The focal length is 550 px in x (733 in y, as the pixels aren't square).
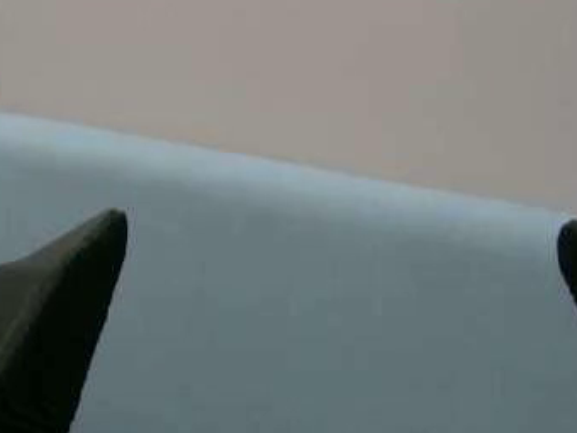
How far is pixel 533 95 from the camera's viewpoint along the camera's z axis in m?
0.697

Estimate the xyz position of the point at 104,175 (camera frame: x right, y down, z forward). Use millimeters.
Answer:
(-269, -44, 809)

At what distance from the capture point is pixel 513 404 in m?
0.647

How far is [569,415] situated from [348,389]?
0.263 meters

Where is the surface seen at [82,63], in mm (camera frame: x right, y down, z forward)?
(-339, -188, 915)

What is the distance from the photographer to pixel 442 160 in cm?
73.9

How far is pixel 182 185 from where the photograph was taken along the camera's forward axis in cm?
77.0

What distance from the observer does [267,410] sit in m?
0.759

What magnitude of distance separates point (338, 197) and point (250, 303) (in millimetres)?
164

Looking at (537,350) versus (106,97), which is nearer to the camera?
(537,350)

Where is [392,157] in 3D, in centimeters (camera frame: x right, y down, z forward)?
(14.4, -6.1, 76.0)

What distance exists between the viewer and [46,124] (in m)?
0.862

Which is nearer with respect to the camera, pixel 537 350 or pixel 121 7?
pixel 537 350

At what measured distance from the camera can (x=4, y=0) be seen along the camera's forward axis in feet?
3.132

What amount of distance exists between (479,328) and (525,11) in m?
0.304

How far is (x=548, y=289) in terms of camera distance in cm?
62.3

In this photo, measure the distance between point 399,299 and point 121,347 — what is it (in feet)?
1.381

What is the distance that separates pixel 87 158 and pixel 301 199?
0.331 m

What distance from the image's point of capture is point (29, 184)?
0.854 m

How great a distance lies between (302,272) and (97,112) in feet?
1.399
